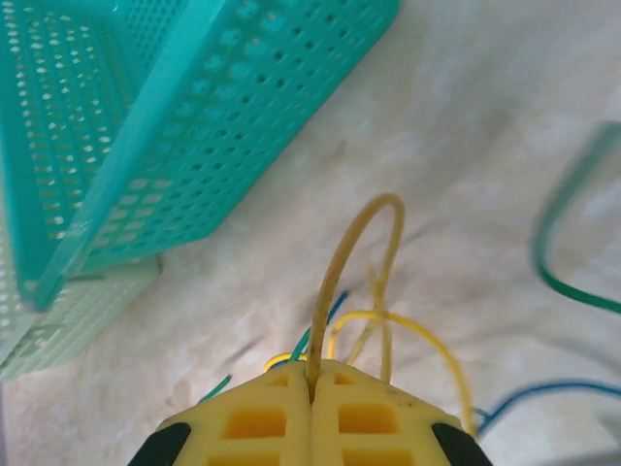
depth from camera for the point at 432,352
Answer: 16 centimeters
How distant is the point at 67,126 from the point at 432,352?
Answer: 28 centimeters
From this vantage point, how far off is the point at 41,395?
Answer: 49 centimeters
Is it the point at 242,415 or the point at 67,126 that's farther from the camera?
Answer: the point at 67,126
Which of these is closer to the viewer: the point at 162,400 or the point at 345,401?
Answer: the point at 345,401
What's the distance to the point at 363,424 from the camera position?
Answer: 7 centimeters
